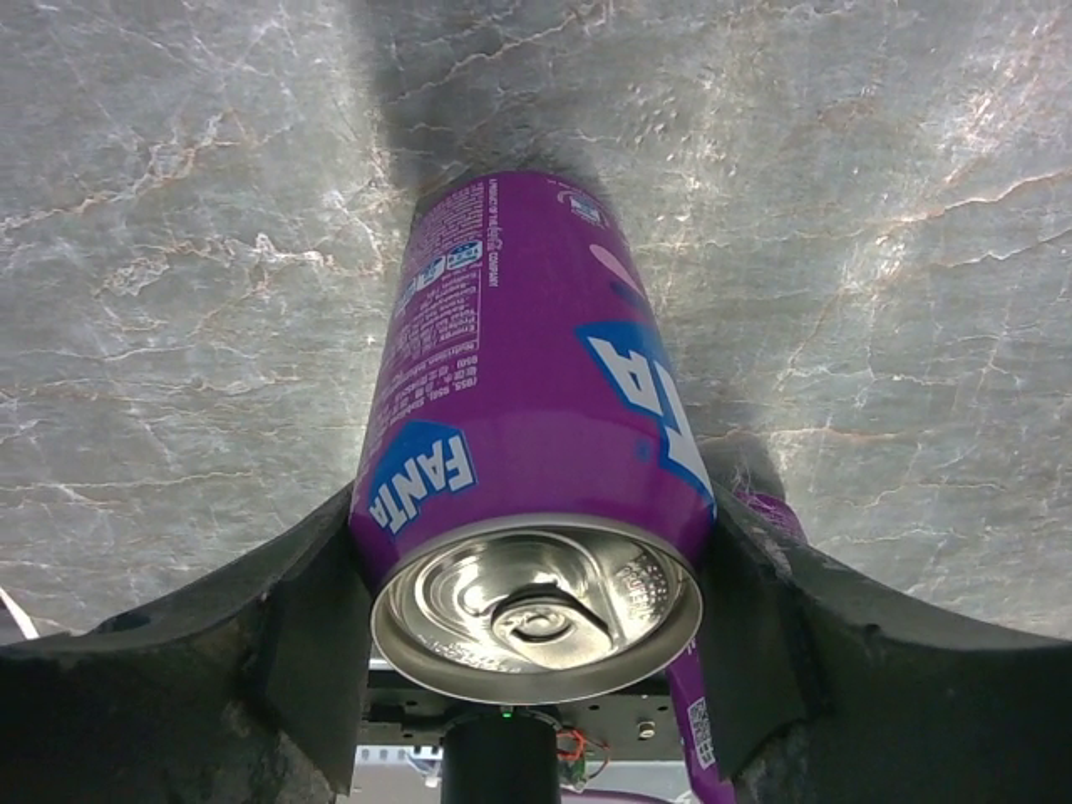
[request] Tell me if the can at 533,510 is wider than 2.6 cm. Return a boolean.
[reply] true
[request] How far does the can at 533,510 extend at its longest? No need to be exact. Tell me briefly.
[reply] My estimate is 12 cm.
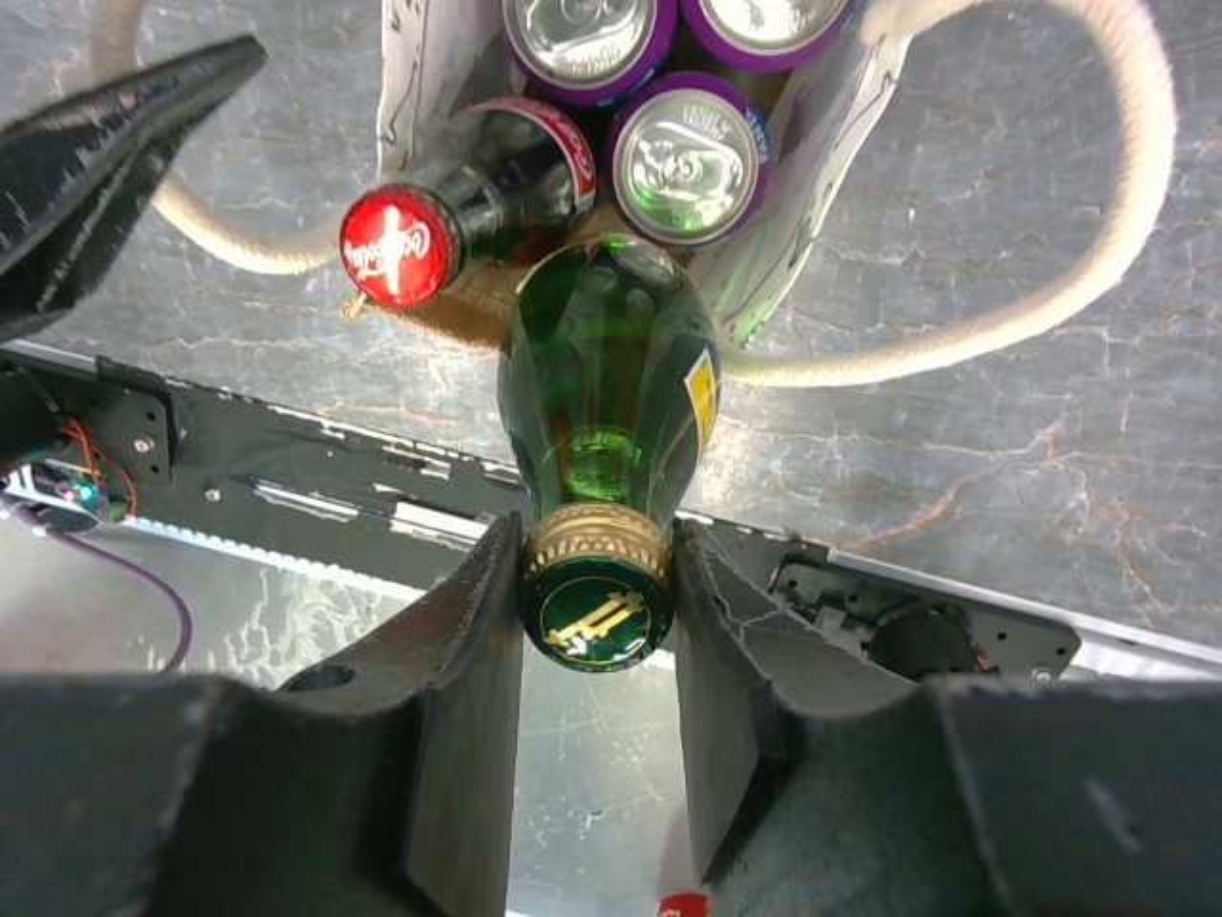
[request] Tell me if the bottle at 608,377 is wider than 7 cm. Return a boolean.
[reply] false
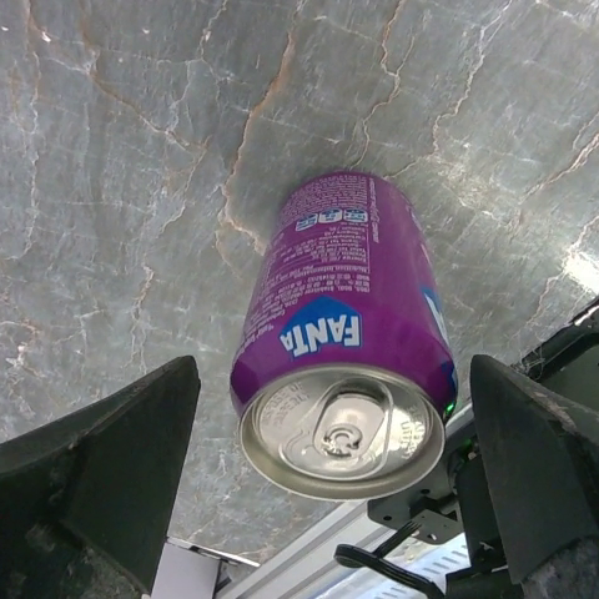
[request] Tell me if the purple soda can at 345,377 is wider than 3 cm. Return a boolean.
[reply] true
